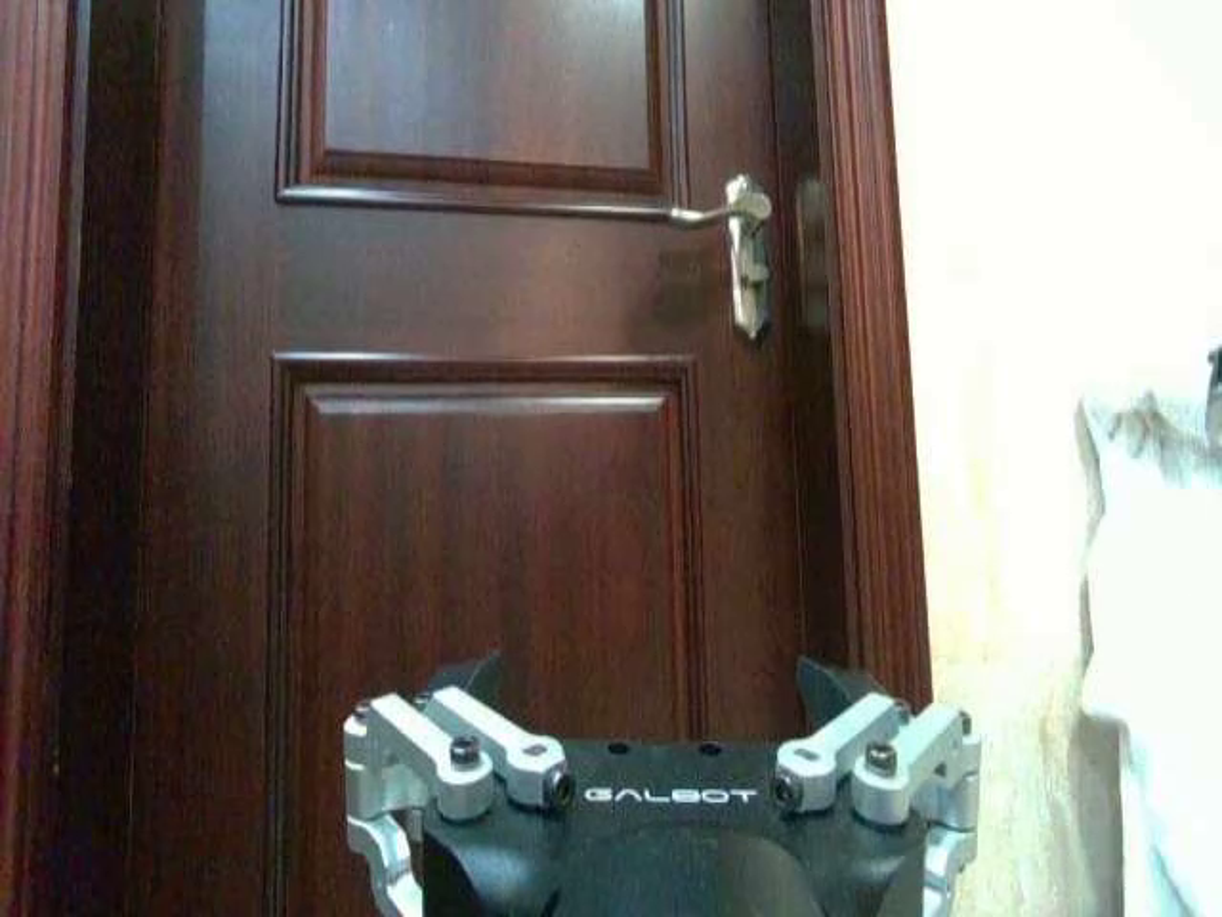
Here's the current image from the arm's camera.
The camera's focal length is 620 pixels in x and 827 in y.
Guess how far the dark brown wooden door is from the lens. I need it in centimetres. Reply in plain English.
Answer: Seen from the camera, the dark brown wooden door lies at a depth of 66.1 centimeters.
